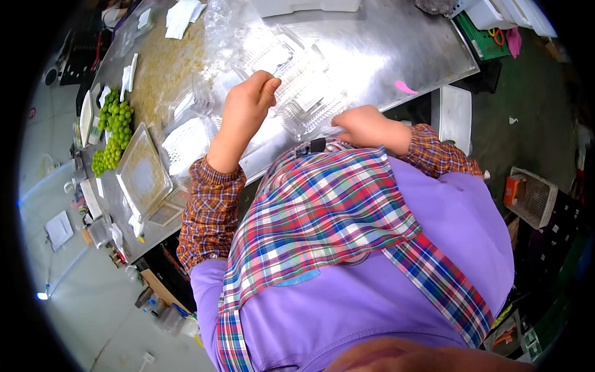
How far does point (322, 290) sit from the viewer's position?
0.152 meters

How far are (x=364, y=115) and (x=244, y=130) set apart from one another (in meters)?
0.208

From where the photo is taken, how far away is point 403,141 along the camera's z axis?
0.287 metres

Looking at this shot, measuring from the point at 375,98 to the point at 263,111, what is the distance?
0.304 metres

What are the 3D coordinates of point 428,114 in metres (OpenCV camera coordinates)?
(0.717, -0.443, 0.908)

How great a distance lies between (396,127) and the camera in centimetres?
29.0

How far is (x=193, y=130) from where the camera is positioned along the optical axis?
38.5 cm

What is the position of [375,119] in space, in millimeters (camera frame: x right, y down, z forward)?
(119, -122, 304)

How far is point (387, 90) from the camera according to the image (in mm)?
403

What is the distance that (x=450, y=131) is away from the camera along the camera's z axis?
843mm

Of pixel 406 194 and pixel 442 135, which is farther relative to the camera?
pixel 442 135

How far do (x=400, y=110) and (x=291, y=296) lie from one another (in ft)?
3.933

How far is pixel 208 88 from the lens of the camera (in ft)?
1.403

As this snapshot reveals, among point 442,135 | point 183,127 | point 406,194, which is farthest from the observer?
point 442,135

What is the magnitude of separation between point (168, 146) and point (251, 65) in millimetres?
302

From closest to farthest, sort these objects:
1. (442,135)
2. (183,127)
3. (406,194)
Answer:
(406,194), (183,127), (442,135)

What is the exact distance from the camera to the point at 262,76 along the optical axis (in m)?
0.233

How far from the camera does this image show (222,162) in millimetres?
248

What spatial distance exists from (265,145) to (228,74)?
0.244 m

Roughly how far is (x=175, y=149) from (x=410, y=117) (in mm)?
1194

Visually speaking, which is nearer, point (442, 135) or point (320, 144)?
point (320, 144)

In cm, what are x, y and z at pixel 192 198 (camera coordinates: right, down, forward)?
(-18.6, 1.6, 26.6)
